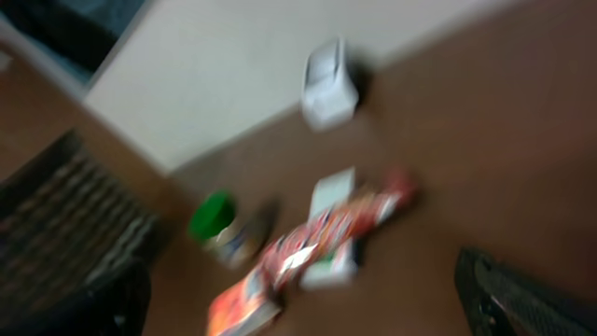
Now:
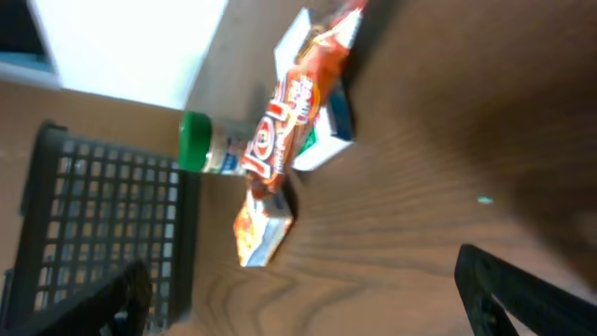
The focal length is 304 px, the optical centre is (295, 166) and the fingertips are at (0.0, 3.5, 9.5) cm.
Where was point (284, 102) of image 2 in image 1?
[320, 230]
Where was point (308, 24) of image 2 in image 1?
[349, 183]
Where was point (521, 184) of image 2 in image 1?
out of view
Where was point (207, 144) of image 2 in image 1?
[227, 223]
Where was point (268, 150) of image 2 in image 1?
[288, 261]
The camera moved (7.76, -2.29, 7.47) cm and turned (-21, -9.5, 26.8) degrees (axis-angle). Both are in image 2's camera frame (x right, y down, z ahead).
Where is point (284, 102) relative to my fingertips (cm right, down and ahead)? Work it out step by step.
Same point in image 1: (320, 230)
Lens distortion: small
With the camera's turn undone = (320, 230) rotated by (21, 9.5, -26.8) degrees = (372, 90)
Parallax in x = 372 - 284 = 88 px
Pixels from centre = 372 - 295 = 77 px
Depth = (focal length * move right - pixels from centre * move ahead) / parallax = (304 * 7.76 - 77 * 7.47) / 88 = (2359.04 - 575.19) / 88 = 1783.85 / 88 = 20.3 cm
Right of the camera = (x - centre x) * depth / focal length = (284 - 295) * 20.3 / 304 = -0.7 cm
Down from the camera = (y - centre y) * depth / focal length = (102 - 166) * 20.3 / 304 = -4.3 cm
From the fingertips = (right, down, depth) - fingertips = (-0.7, -4.3, 20.3) - (0.0, 3.5, 9.5) = (-0.7, -7.8, 10.8) cm
Between the fingers? no
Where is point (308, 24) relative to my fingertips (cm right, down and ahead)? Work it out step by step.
Same point in image 1: (349, 183)
Lens distortion: small
With the camera's turn undone = (349, 183) rotated by (21, 9.5, -26.8) degrees = (382, 28)
Parallax in x = 382 - 308 = 74 px
Pixels from centre = 382 - 295 = 87 px
Depth = (focal length * move right - pixels from centre * move ahead) / parallax = (304 * 7.76 - 87 * 7.47) / 74 = (2359.04 - 649.89) / 74 = 1709.15 / 74 = 23.1 cm
Right of the camera = (x - centre x) * depth / focal length = (308 - 295) * 23.1 / 304 = 1.0 cm
Down from the camera = (y - centre y) * depth / focal length = (24 - 166) * 23.1 / 304 = -10.8 cm
From the fingertips = (right, down, depth) - fingertips = (1.0, -10.8, 23.1) - (0.0, 3.5, 9.5) = (1.0, -14.3, 13.6) cm
Between the fingers? no
